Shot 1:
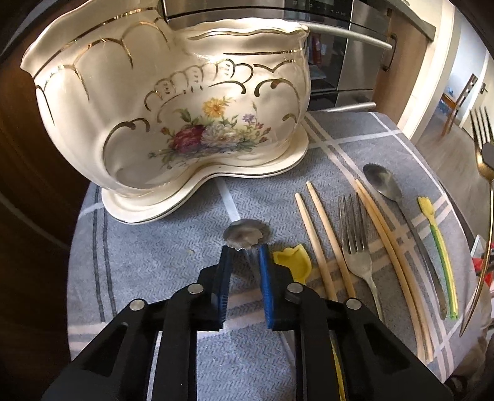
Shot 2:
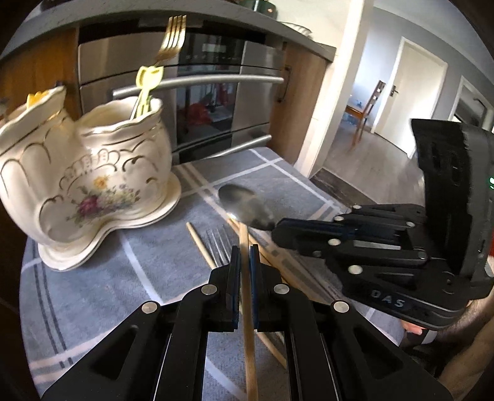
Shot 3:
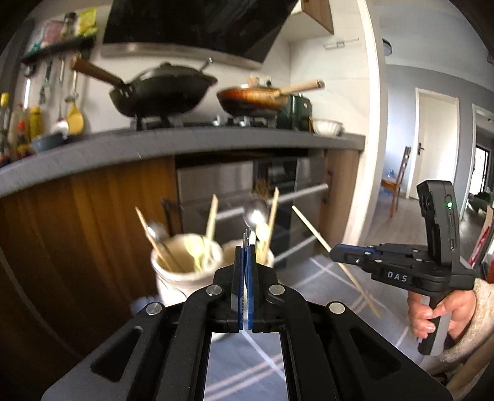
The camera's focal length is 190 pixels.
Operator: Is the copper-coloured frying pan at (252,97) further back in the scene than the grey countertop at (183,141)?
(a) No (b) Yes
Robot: (b) Yes
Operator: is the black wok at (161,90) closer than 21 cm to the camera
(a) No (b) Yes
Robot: (a) No
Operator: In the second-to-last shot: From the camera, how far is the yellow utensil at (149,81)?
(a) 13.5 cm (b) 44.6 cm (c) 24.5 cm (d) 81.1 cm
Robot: (a) 13.5 cm
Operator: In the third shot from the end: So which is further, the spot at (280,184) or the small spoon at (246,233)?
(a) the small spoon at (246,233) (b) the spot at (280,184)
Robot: (b) the spot at (280,184)
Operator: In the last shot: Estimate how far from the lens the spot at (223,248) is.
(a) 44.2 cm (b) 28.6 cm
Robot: (b) 28.6 cm
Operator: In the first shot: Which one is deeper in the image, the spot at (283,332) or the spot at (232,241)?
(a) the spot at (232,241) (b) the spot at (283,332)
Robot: (a) the spot at (232,241)
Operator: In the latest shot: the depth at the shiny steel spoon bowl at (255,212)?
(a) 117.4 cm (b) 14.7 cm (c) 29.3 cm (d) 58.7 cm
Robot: (c) 29.3 cm
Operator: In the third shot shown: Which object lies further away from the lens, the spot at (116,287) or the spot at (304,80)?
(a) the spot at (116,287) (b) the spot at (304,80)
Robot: (b) the spot at (304,80)
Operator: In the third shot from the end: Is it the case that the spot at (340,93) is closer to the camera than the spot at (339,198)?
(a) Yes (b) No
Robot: (b) No
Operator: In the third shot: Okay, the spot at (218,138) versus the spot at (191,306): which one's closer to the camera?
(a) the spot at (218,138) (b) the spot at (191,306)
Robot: (b) the spot at (191,306)
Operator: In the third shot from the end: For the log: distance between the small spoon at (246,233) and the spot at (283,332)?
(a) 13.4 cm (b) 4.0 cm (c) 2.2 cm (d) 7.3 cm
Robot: (d) 7.3 cm
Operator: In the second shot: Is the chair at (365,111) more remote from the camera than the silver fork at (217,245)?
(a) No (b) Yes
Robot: (b) Yes
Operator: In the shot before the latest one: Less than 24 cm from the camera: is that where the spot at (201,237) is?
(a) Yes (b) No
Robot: (a) Yes
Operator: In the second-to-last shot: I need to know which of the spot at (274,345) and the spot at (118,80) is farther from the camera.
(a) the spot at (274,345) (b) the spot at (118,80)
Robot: (b) the spot at (118,80)
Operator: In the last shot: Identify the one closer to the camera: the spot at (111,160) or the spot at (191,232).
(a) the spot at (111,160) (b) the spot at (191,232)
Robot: (a) the spot at (111,160)
